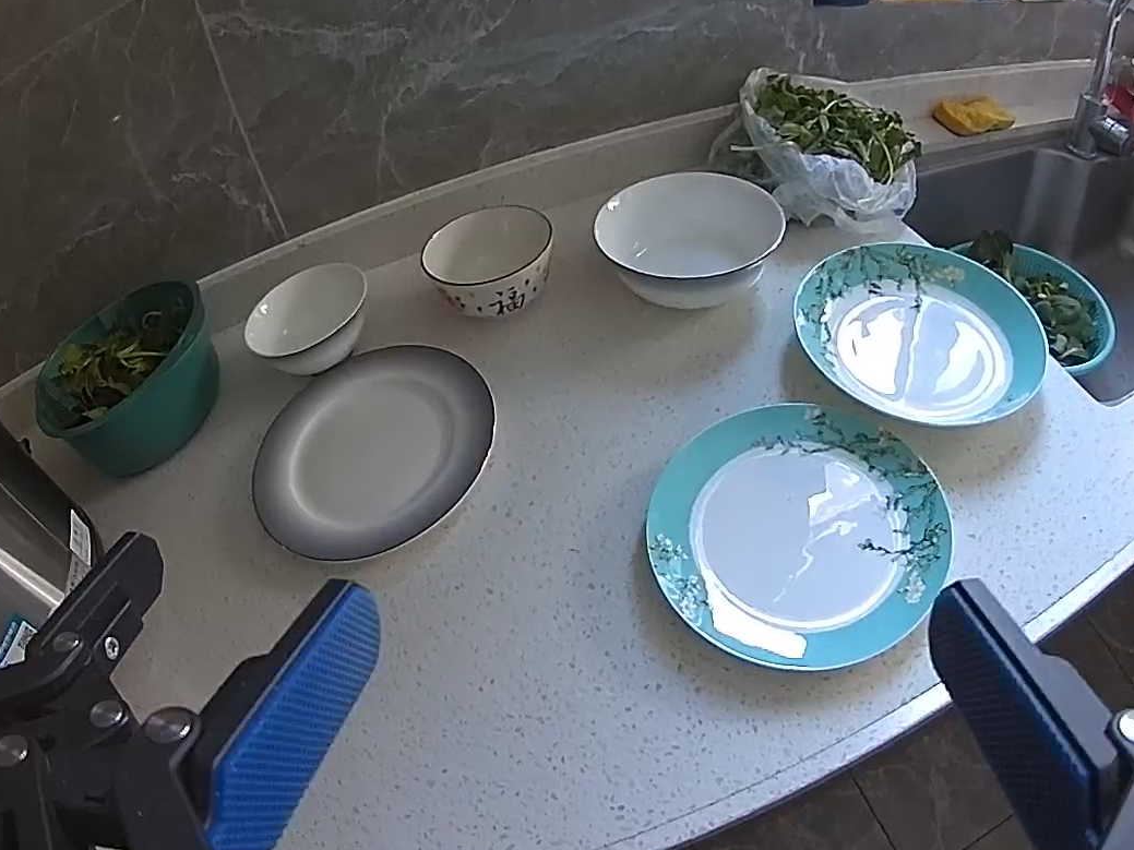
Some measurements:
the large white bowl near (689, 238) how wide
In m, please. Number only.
0.156
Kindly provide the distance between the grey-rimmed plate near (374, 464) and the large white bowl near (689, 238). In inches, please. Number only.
13.1
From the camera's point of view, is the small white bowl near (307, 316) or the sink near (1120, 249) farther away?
sink
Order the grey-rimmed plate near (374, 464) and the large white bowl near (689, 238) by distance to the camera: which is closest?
grey-rimmed plate
